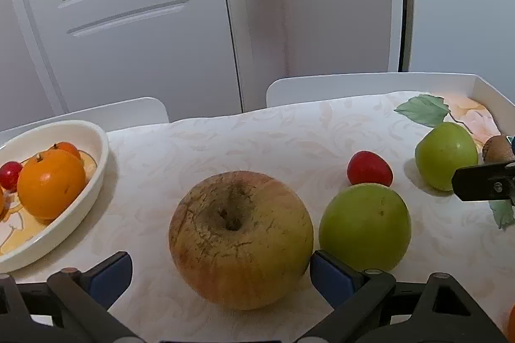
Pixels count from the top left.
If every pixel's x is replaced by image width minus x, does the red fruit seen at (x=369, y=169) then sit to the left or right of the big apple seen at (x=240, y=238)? Left
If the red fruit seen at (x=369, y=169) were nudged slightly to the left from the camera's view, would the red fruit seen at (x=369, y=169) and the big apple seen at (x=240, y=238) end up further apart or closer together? Closer together
